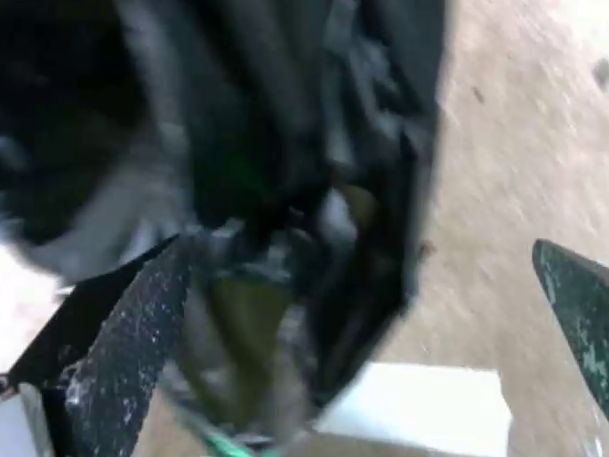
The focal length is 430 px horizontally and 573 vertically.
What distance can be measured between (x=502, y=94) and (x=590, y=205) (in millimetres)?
112

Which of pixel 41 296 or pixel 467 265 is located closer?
pixel 467 265

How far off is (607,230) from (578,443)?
5.50 inches

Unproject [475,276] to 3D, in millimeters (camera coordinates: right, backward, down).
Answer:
(162, -399, 34)

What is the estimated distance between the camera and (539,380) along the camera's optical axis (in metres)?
0.36

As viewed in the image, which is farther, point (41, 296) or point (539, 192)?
point (41, 296)

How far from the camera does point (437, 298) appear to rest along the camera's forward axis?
409mm

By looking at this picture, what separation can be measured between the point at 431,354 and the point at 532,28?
25.9cm

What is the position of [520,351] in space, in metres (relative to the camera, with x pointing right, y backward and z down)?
(0.194, -0.375, 0.083)

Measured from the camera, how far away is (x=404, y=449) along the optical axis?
399mm

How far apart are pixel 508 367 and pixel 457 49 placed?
241 millimetres

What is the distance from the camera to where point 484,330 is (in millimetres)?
389

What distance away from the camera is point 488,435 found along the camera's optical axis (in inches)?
14.59

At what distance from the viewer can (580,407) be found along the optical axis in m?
0.35

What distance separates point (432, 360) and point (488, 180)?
0.14 m

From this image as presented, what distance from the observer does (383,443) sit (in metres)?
0.41

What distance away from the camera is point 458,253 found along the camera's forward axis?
0.41 meters

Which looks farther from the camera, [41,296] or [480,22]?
[41,296]

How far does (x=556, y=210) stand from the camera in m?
0.38

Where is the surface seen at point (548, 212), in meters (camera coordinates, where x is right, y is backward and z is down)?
(0.224, -0.381, -0.011)

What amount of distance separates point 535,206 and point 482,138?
7.0cm
